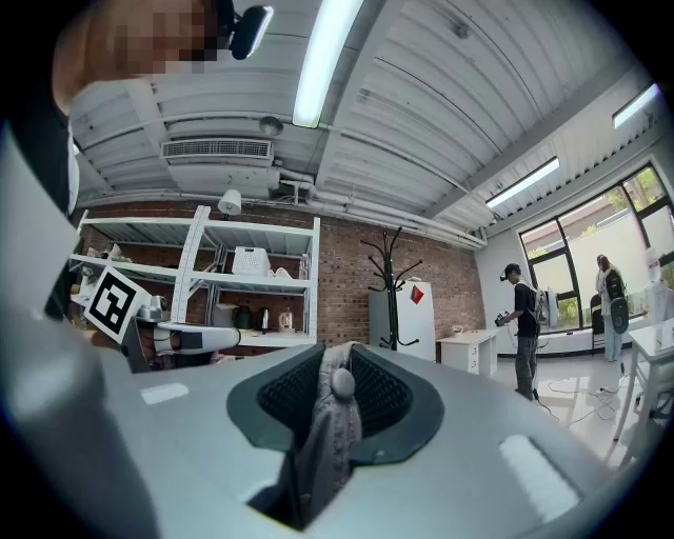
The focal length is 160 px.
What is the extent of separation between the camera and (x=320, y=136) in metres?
1.359

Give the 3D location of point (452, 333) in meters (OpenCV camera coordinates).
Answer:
(1.912, 1.146, 2.252)

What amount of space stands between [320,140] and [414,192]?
1.503 m

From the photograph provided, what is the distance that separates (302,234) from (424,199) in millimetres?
2087

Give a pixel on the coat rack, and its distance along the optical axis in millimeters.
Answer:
(392, 281), 910 millimeters

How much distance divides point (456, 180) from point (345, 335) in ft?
8.372

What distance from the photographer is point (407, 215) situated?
2.053 m

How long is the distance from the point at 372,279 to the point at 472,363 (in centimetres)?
184.0

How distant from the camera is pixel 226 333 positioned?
0.543ft

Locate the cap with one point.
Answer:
(329, 432)

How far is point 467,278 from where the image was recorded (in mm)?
2775

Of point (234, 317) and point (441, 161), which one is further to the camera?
point (441, 161)

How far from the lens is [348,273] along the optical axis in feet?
6.565

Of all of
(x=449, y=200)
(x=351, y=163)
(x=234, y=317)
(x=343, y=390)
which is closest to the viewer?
(x=343, y=390)

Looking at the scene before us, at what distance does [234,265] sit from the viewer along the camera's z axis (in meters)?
1.104

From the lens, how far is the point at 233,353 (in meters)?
1.304

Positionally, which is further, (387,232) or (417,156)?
(387,232)

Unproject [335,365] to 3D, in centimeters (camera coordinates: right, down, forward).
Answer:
(-0.3, 6.8, 9.8)

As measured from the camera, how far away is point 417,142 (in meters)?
1.356
